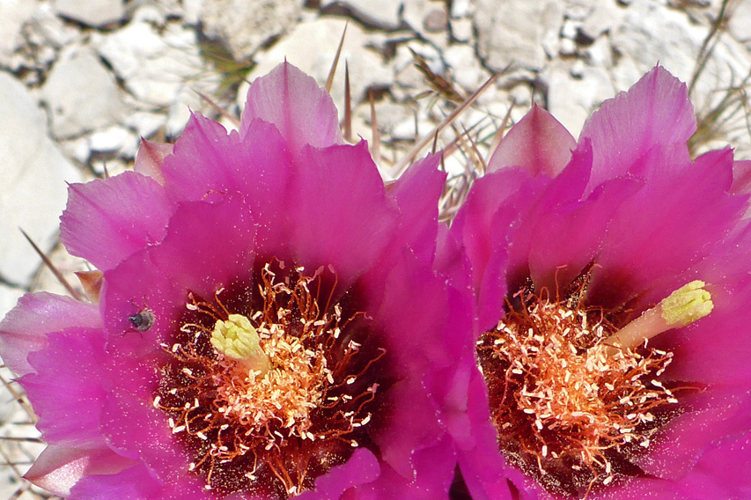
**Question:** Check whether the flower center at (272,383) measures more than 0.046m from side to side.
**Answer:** No

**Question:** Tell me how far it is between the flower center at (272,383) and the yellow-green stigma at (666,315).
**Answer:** 0.052m

